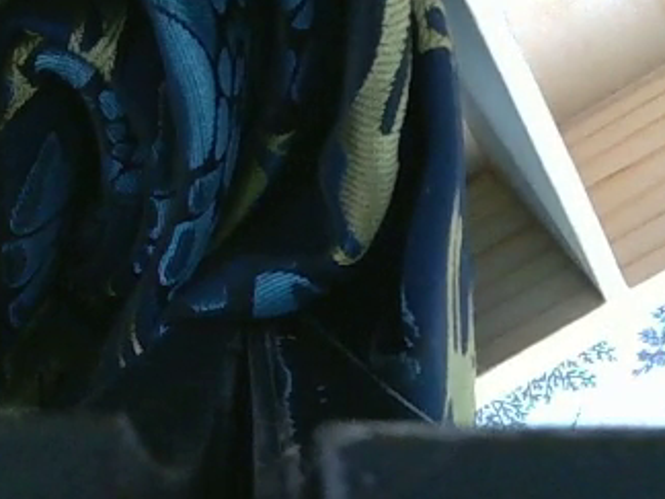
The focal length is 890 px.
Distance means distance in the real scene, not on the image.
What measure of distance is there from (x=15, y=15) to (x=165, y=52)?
0.064 ft

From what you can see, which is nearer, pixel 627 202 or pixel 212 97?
pixel 212 97

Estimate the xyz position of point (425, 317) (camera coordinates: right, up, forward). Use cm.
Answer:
(0.9, -0.7, 9.5)

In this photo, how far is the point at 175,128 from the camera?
97mm

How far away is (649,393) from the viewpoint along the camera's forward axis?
8.65 inches

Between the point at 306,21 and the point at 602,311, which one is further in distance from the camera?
the point at 602,311

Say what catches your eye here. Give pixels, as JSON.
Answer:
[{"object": "rolled tie", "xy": [76, 72]}]

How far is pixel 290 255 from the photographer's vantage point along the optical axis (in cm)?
9.6

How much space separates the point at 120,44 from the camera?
10.1 centimetres

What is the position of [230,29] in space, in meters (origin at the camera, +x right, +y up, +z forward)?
(-0.011, 0.024, 0.094)

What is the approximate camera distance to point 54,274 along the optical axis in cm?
11.2

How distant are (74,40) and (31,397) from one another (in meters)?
0.048

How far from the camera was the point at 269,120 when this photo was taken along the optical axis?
0.098m

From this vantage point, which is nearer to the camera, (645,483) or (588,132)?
(645,483)

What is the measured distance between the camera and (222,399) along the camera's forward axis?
3.32 inches

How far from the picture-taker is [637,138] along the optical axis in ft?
0.520

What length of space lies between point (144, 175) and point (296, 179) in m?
0.019

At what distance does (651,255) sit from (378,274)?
58 mm
